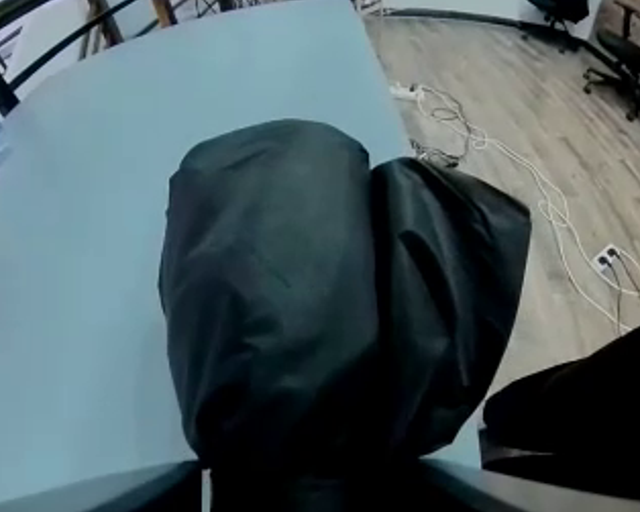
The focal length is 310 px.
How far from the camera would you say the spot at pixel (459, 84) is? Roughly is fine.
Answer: Along the camera's viewing axis, the spot at pixel (459, 84) is 186cm out.
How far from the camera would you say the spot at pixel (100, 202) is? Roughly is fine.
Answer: Along the camera's viewing axis, the spot at pixel (100, 202) is 24cm out.
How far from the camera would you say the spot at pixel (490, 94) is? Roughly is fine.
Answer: Along the camera's viewing axis, the spot at pixel (490, 94) is 177cm out.
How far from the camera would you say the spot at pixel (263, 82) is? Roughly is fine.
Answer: Along the camera's viewing axis, the spot at pixel (263, 82) is 33cm out.
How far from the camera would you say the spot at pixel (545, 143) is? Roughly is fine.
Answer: Along the camera's viewing axis, the spot at pixel (545, 143) is 145cm out.
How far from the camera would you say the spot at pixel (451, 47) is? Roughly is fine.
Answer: Along the camera's viewing axis, the spot at pixel (451, 47) is 230cm out.
